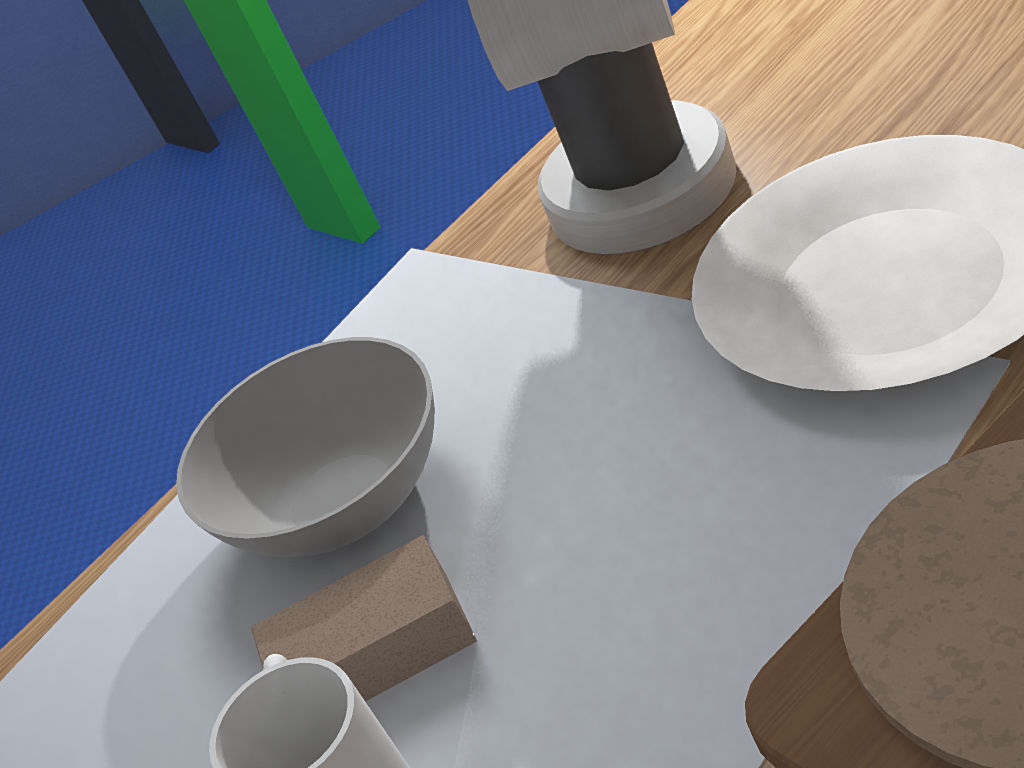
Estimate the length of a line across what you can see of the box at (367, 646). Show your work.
True size ≈ 6.3 cm
Edge pixels: (334, 583), (389, 687)
Apparent size = √((389 - 334)² + (687 - 583)²) = 118 px
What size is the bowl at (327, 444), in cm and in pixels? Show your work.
True size ≈ 15.6 cm
Edge pixels: (187, 514), (432, 392)
Apparent size = √((432 - 187)² + (514 - 392)²) = 274 px
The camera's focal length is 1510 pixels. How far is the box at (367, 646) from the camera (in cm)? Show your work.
Depth = focal length × true size / apparent size = 1510 × 6.3 / 118 = 80.6 cm
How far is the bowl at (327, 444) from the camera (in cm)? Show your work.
Depth = focal length × true size / apparent size = 1510 × 15.6 / 274 = 86.0 cm
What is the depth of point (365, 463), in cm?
91.4
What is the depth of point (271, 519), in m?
0.901
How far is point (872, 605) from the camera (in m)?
0.355
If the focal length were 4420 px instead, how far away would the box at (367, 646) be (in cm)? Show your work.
Depth = focal length × true size / apparent size = 4420 × 6.3 / 118 = 236.0 cm
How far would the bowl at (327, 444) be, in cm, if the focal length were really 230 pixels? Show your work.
Depth = focal length × true size / apparent size = 230 × 15.6 / 274 = 13.1 cm
